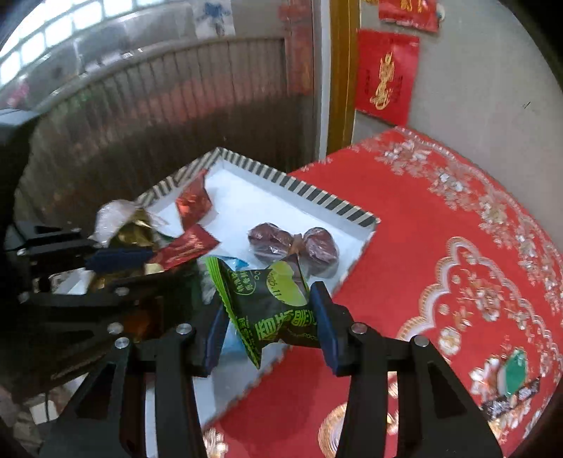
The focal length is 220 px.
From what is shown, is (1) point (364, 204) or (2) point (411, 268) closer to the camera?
(2) point (411, 268)

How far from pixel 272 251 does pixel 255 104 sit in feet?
1.286

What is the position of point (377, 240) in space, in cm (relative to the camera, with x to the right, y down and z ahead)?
(11.1, 1.0, 20.6)

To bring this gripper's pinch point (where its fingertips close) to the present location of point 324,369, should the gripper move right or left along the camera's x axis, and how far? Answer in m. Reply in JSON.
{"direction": "right", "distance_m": 0.039}

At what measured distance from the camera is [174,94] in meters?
0.300

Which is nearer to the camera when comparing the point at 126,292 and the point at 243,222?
the point at 126,292

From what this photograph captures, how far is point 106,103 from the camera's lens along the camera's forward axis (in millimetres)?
227

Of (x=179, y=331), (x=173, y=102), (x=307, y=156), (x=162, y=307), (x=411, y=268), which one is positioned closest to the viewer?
(x=179, y=331)

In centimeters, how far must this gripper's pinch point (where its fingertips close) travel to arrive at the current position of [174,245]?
9.3

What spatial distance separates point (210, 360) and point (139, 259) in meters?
0.119

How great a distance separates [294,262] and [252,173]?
0.535 ft

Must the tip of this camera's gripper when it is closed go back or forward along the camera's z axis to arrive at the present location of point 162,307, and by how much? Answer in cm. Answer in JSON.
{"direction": "forward", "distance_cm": 2.5}

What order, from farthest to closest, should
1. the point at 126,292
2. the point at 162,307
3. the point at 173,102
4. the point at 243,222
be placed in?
1. the point at 173,102
2. the point at 243,222
3. the point at 162,307
4. the point at 126,292

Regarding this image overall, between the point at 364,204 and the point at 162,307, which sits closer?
the point at 162,307

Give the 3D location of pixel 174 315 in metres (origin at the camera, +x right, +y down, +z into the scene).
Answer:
(-0.076, 0.066, 0.150)

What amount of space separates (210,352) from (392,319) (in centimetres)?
15.2

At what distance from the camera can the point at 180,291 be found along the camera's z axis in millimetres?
155

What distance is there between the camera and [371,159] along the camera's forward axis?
31.1 cm

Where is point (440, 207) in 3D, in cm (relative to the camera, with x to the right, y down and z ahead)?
(23.8, -3.3, 23.2)

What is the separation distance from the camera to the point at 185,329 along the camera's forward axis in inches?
2.94

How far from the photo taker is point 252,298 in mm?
95

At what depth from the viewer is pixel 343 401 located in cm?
11.3

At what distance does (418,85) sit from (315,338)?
22.77 inches

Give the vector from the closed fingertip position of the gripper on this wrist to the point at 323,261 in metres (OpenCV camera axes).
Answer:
(0.037, -0.015, 0.022)

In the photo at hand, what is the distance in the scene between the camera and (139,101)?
26.7 cm

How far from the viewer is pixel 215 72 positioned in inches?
12.46

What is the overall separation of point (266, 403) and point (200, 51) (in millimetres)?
481
